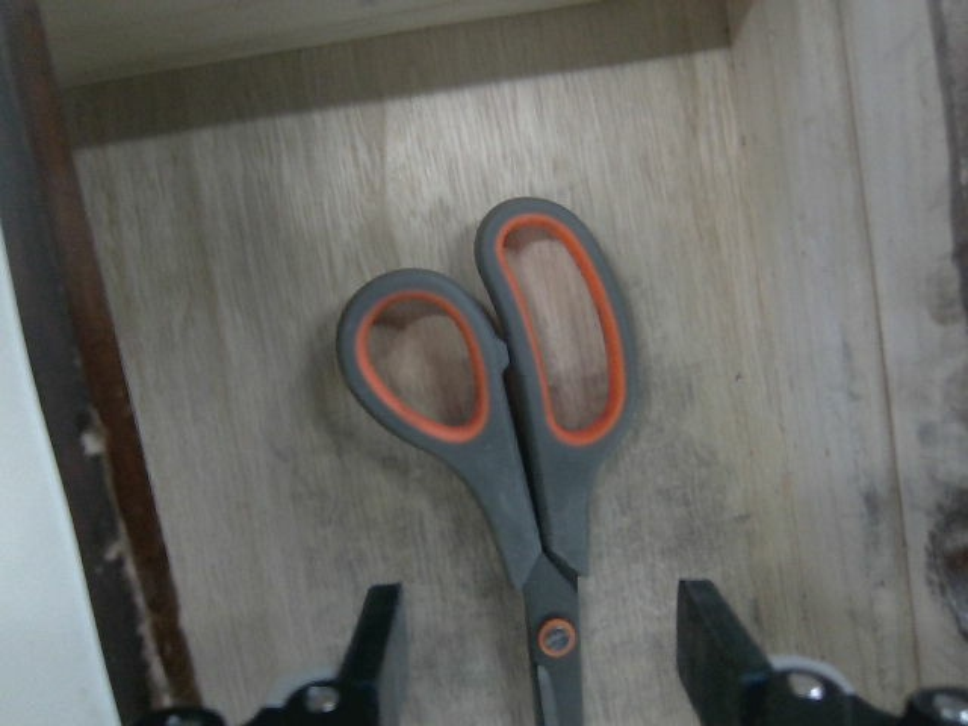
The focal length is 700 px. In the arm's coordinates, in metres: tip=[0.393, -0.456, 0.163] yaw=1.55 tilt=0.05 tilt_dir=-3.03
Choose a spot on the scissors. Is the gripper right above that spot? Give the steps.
Scissors: pixel (530, 475)
Where the gripper would land: (532, 563)
Gap right in the picture ~ 0.000 m
Gap up in the picture ~ 0.025 m
Picture right, in the arm's axes = (cos(yaw), sin(yaw)) = (cos(1.55), sin(1.55)) = (0.021, 1.000)
Picture up, in the arm's axes = (-sin(yaw), cos(yaw)) = (-1.000, 0.021)
Move = gap right * picture right + gap up * picture up = 0.000 * (0.021, 1.000) + 0.025 * (-1.000, 0.021) = (-0.025, 0.001) m
New position = tip + move = (0.393, -0.456) + (-0.025, 0.001) = (0.368, -0.455) m
Distance to move = sqrt((-0.025)**2 + 0.001**2) = 0.025 m
Lined up (within 0.02 m)? 0.025 >= 0.02, so no
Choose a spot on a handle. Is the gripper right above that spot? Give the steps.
Handle: pixel (566, 457)
Where the gripper would land: (532, 563)
Gap right in the picture ~ 0.010 m
Gap up in the picture ~ 0.030 m
Picture right, in the arm's axes = (cos(yaw), sin(yaw)) = (cos(1.55), sin(1.55)) = (0.021, 1.000)
Picture up, in the arm's axes = (-sin(yaw), cos(yaw)) = (-1.000, 0.021)
Move = gap right * picture right + gap up * picture up = 0.010 * (0.021, 1.000) + 0.030 * (-1.000, 0.021) = (-0.030, 0.011) m
New position = tip + move = (0.393, -0.456) + (-0.030, 0.011) = (0.363, -0.445) m
Distance to move = sqrt((-0.030)**2 + 0.011**2) = 0.032 m
Lined up (within 0.02 m)? 0.032 >= 0.02, so no
